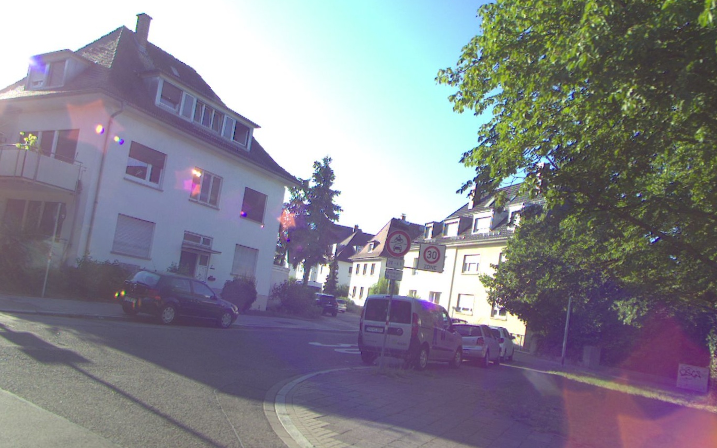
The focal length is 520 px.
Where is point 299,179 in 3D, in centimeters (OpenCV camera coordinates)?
(-386, -276, 3345)

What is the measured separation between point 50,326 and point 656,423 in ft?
39.9

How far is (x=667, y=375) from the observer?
2833 centimetres

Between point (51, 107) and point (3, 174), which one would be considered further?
point (51, 107)

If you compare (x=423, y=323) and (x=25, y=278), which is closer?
(x=423, y=323)

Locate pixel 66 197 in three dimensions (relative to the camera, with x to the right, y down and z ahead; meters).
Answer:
(-10.88, -0.95, 18.81)

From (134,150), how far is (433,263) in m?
13.9

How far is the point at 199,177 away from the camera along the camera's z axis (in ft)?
75.2

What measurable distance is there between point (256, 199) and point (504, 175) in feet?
61.0

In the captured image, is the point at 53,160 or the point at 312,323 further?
the point at 312,323

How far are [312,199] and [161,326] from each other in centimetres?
2061

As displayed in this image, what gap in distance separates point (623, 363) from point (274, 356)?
2100 centimetres

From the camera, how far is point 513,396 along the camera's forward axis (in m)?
10.3

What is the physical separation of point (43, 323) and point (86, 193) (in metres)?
9.08

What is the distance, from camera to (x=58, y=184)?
58.0 ft

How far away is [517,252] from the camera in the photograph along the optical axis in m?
30.4

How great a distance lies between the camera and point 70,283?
16.2 m

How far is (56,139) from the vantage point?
19976 millimetres

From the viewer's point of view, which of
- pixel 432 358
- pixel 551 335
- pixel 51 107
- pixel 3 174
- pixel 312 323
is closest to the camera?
pixel 432 358

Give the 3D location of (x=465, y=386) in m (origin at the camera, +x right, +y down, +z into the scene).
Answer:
(2.35, 3.43, 11.23)

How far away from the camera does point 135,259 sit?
20.0 m

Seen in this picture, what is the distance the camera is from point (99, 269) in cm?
1683

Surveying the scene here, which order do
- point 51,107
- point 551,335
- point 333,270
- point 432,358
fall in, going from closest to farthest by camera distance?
point 432,358, point 51,107, point 551,335, point 333,270
